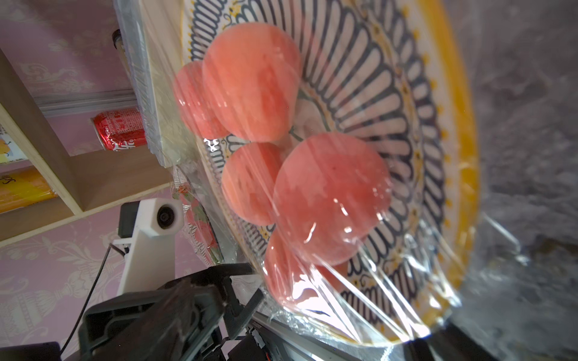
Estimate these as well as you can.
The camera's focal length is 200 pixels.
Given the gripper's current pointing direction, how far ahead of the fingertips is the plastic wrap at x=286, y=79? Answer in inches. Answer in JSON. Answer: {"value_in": 1.3}
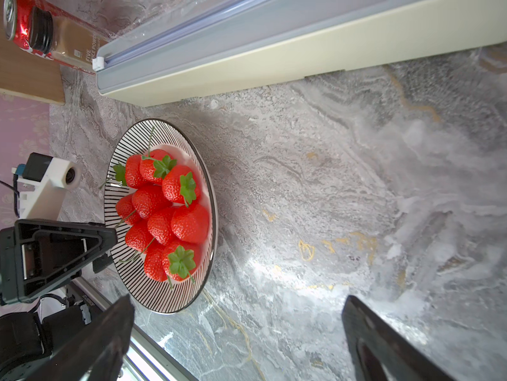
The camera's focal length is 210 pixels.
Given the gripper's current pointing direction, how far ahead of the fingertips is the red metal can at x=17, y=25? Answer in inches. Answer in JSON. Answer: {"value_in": 9.7}
